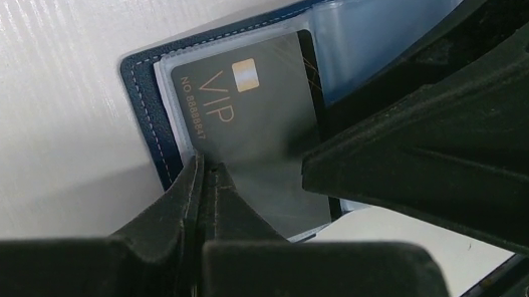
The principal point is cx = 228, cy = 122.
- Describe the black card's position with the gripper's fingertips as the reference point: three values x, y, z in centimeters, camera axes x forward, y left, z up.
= (0.0, -1.5, 2.6)
